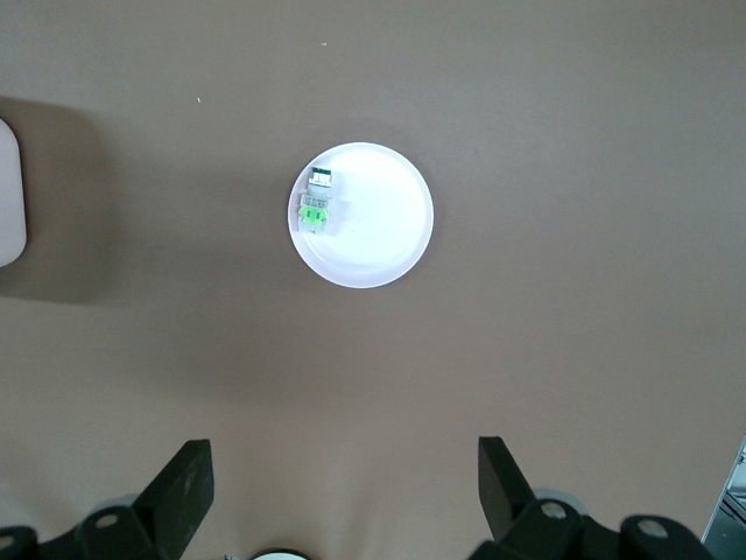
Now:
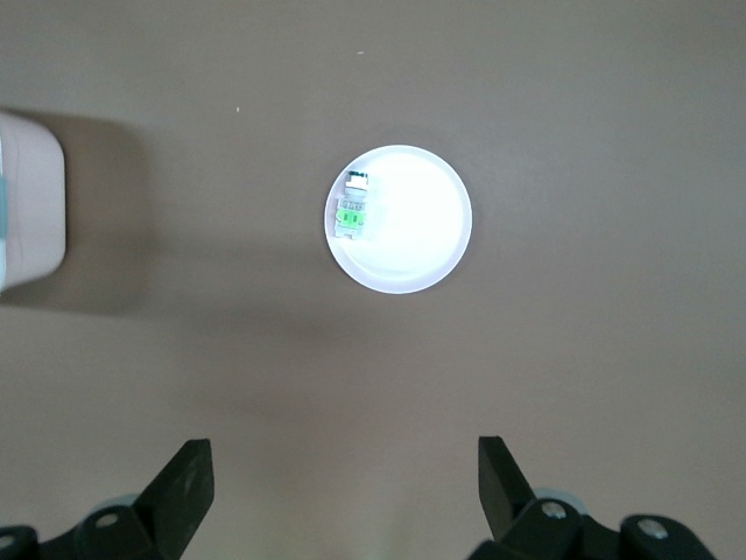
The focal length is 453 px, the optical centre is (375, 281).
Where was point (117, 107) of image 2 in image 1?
[72, 94]
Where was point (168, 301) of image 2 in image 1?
[134, 290]
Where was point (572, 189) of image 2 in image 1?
[533, 189]
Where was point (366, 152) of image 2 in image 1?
[330, 148]
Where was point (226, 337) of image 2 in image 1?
[193, 326]
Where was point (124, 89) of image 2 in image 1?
[78, 74]
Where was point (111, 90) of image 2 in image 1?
[64, 75]
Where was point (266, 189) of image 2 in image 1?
[229, 182]
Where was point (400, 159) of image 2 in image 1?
[364, 155]
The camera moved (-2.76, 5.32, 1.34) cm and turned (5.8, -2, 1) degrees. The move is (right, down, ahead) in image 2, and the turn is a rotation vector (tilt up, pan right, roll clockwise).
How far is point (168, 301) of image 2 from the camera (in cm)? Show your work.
Match in image 1: (134, 290)
Lens distortion: small
With the camera's turn undone = (134, 290) rotated by (-5.8, 2, -1) degrees = (153, 340)
Shift in y = 340 − 301 = 39 px
Pixels from centre = 340 − 281 = 59 px
Depth = (focal length × move down − pixels from centre × move ahead) / shift = (453 × 5.32 − 59 × 1.34) / 39 = (2409.96 − 79.06) / 39 = 2330.9 / 39 = 59.8 cm
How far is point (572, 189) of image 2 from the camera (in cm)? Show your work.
Match in image 1: (533, 189)
Lens distortion: small
With the camera's turn undone = (533, 189) rotated by (-5.8, 2, -1) degrees = (547, 232)
Shift in y = 232 − 189 = 43 px
Pixels from centre = 232 − 281 = -49 px
Depth = (focal length × move down − pixels from centre × move ahead) / shift = (453 × 5.32 − (-49) × 1.34) / 43 = (2409.96 − (-65.66)) / 43 = 2475.62 / 43 = 57.6 cm
